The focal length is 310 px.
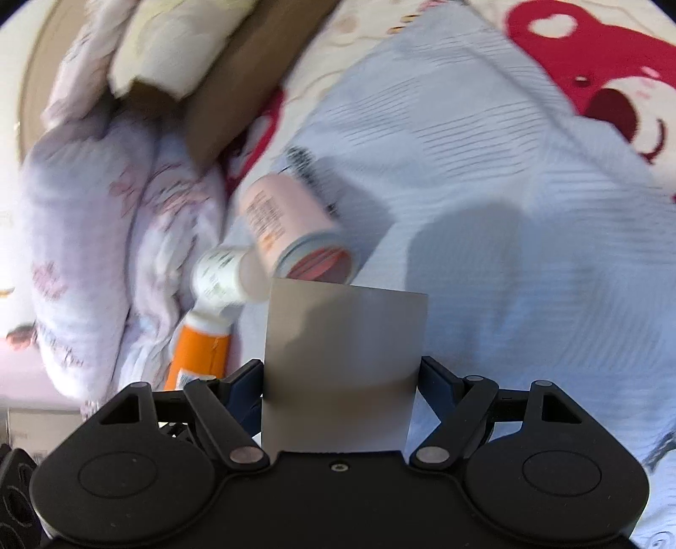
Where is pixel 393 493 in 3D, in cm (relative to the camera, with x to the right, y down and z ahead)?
(1.0, 3.5, 4.7)

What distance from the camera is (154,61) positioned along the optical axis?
252 millimetres

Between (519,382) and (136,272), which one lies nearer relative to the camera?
(519,382)

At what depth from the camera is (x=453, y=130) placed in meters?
0.176

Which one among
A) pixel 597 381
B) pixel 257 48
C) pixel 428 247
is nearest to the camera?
pixel 597 381

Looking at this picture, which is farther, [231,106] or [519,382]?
[231,106]

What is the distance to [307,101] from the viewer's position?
32.7 cm

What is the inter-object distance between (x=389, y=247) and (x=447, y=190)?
5.5 centimetres

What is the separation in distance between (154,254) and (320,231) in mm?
312

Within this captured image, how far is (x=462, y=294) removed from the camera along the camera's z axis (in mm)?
171

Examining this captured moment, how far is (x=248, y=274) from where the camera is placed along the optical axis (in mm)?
273

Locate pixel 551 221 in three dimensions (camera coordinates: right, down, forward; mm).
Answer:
(110, -37, 133)

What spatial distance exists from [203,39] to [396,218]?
33.9 cm

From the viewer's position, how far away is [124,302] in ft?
1.483

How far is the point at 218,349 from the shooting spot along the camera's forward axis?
34.6 centimetres

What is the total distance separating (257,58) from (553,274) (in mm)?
410

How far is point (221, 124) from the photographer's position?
37.7 cm

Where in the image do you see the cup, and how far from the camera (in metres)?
(342, 363), 0.107 metres
